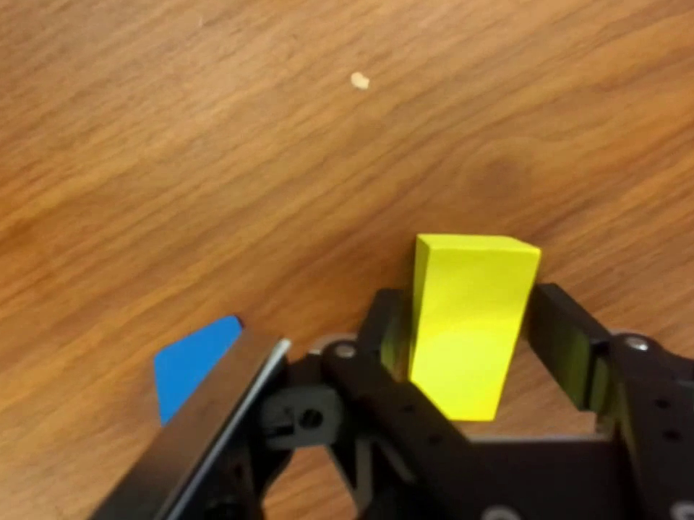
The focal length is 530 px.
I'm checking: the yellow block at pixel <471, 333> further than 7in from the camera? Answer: no
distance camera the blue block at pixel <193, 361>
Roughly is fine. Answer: 6in
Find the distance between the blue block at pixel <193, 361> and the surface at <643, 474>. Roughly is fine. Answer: 5in
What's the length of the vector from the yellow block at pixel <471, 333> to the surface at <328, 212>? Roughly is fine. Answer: 2in
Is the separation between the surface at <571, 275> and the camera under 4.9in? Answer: no
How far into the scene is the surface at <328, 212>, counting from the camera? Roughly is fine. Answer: 6in
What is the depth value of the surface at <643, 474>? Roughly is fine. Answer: 3in
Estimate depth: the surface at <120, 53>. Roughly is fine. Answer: 6in
